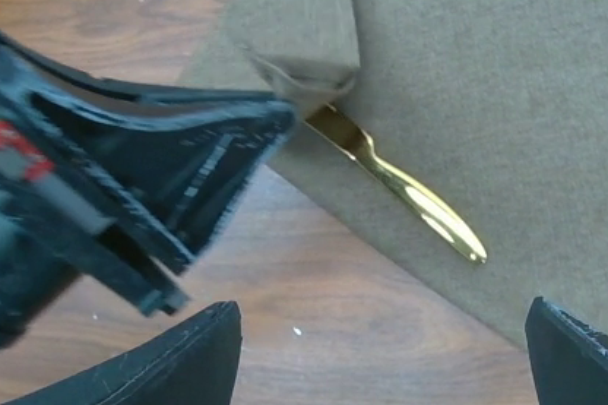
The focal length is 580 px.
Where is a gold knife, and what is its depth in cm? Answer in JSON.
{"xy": [328, 122], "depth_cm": 37.0}
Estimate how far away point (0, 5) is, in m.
0.424
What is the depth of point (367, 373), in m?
0.366
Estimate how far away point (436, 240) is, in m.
0.357
